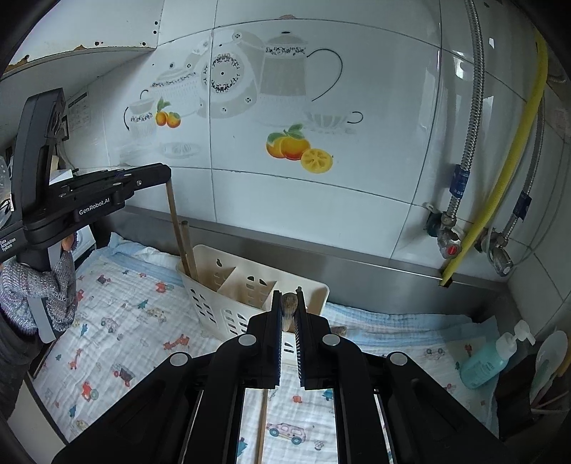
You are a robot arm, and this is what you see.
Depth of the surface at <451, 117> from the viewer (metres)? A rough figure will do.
Somewhere near 0.20 metres.
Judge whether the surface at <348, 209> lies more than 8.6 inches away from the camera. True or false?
true
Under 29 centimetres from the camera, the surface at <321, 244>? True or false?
false
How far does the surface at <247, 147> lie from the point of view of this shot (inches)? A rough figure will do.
About 12 inches.
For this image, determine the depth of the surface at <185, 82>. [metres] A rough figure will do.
Its depth is about 0.26 metres.
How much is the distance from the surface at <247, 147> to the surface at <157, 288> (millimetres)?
Best guess: 335 millimetres.
